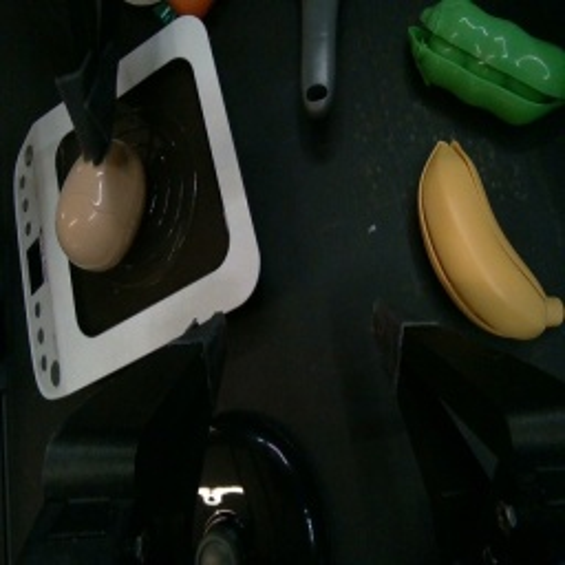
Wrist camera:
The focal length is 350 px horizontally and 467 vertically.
Locate an egg and estimate the distance from the camera (mm). Answer: (100, 204), 188 mm
Is there a yellow banana in this image? (yes/no) Answer: Yes.
How much distance separates the camera from the surface at (466, 270), in mm? A rough figure will do. Number only. Answer: 162
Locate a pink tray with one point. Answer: Not visible.
Depth estimate for the surface at (73, 230), please. (Unit: mm) A rough figure will do. Number only. Answer: 190
